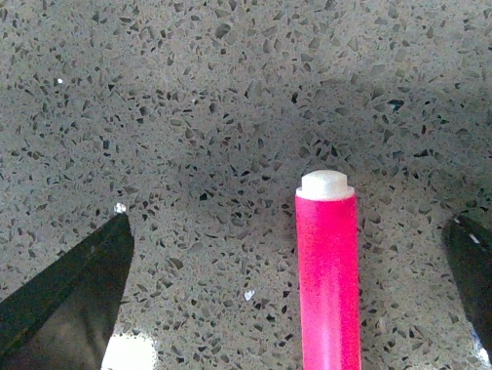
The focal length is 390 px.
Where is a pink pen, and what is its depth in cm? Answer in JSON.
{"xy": [324, 196], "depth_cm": 9.7}
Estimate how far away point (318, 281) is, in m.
0.098
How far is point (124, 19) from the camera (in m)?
0.117
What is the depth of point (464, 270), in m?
0.092
